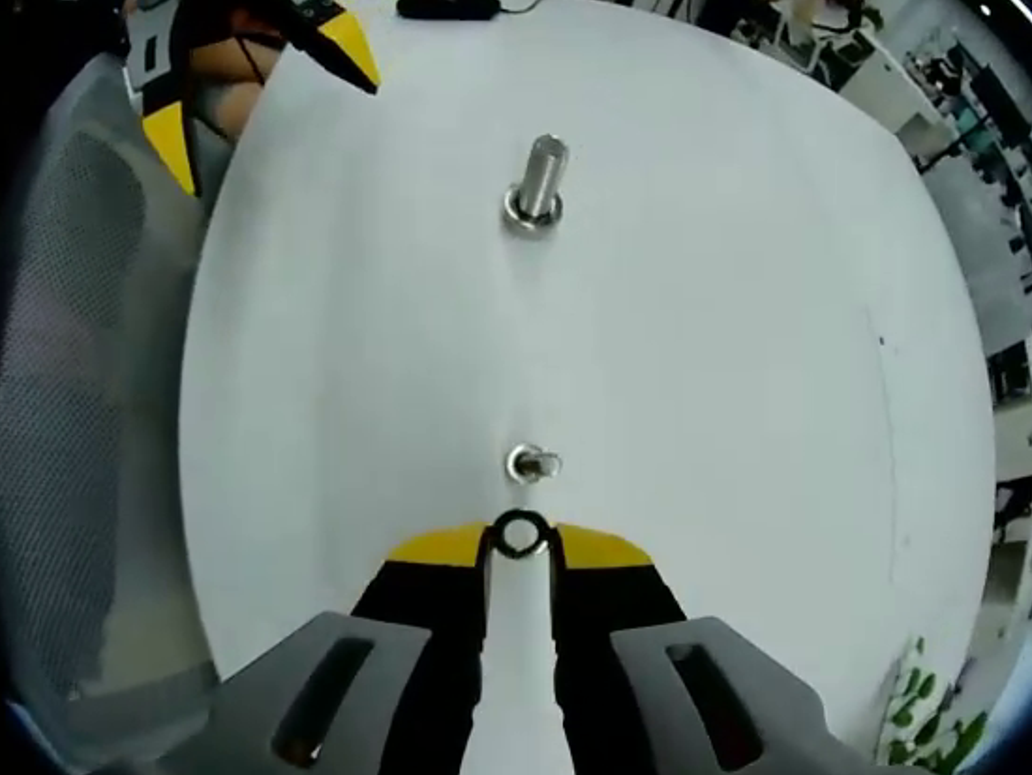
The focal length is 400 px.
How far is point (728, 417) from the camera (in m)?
0.223
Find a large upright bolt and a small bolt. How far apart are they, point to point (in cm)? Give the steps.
Large upright bolt: pixel (537, 186), depth ≈ 19.5 cm
Small bolt: pixel (531, 460), depth ≈ 20.0 cm
Offset in the image plane ≈ 14.2 cm
Depth offset = 20.0 − 19.5 = 0.5 cm
Distance = √(offset in the image plane² + depth offset²) = √(14.2² + 0.5²) = 14.2 cm
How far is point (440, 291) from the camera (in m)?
0.222
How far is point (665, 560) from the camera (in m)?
0.195
